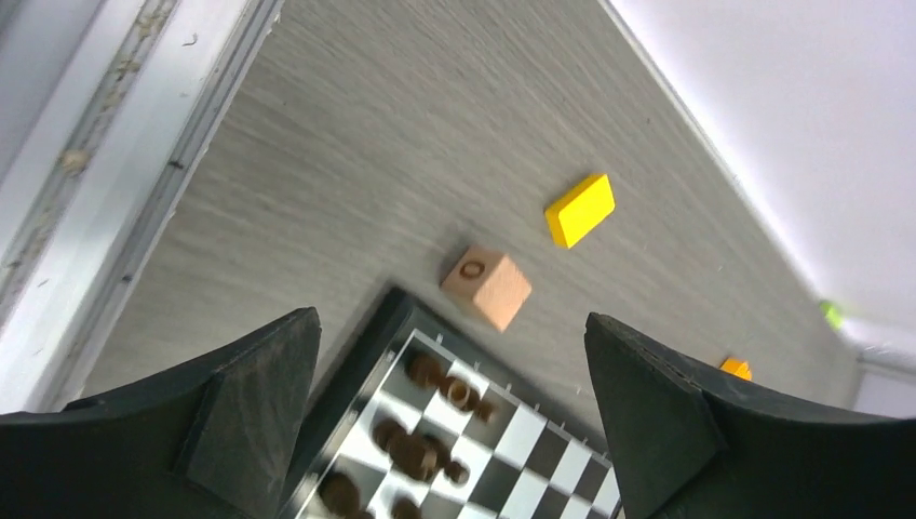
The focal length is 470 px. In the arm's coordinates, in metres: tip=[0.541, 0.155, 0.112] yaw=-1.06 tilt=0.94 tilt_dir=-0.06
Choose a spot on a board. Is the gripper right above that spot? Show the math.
Board: pixel (533, 454)
Where the gripper would land: (340, 280)
Gap right in the picture ≈ 0.120 m
Gap up in the picture ≈ -0.123 m
Picture right, in the arm's axes = (cos(yaw), sin(yaw)) = (cos(-1.06), sin(-1.06)) = (0.489, -0.872)
Picture up, in the arm's axes = (-sin(yaw), cos(yaw)) = (0.872, 0.489)
Move = gap right * picture right + gap up * picture up = 0.120 * (0.489, -0.872) + (-0.123) * (0.872, 0.489) = (-0.049, -0.165) m
Goal = tip + move = (0.541, 0.155) + (-0.049, -0.165) = (0.492, -0.010) m
Length of the move = sqrt((-0.049)^2 + (-0.165)^2) = 0.172 m
Lined up (within 0.02 m)? 0.172 >= 0.02, so no
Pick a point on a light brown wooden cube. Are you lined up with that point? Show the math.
Light brown wooden cube: pixel (485, 283)
Where the gripper would land: (340, 280)
Gap right in the picture ≈ 0.063 m
Gap up in the picture ≈ -0.003 m
Picture right, in the arm's axes = (cos(yaw), sin(yaw)) = (cos(-1.06), sin(-1.06)) = (0.489, -0.872)
Picture up, in the arm's axes = (-sin(yaw), cos(yaw)) = (0.872, 0.489)
Move = gap right * picture right + gap up * picture up = 0.063 * (0.489, -0.872) + (-0.003) * (0.872, 0.489) = (0.028, -0.056) m
Goal = tip + move = (0.541, 0.155) + (0.028, -0.056) = (0.569, 0.099) m
Length of the move = sqrt(0.028^2 + (-0.056)^2) = 0.063 m
Lined up (within 0.02 m)? 0.063 >= 0.02, so no
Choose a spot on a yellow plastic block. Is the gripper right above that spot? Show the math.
Yellow plastic block: pixel (583, 208)
Where the gripper would land: (340, 280)
Gap right in the picture ≈ 0.157 m
Gap up in the picture ≈ 0.032 m
Picture right, in the arm's axes = (cos(yaw), sin(yaw)) = (cos(-1.06), sin(-1.06)) = (0.489, -0.872)
Picture up, in the arm's axes = (-sin(yaw), cos(yaw)) = (0.872, 0.489)
Move = gap right * picture right + gap up * picture up = 0.157 * (0.489, -0.872) + 0.032 * (0.872, 0.489) = (0.105, -0.121) m
Goal = tip + move = (0.541, 0.155) + (0.105, -0.121) = (0.646, 0.034) m
Length of the move = sqrt(0.105^2 + (-0.121)^2) = 0.160 m
Lined up (within 0.02 m)? 0.160 >= 0.02, so no
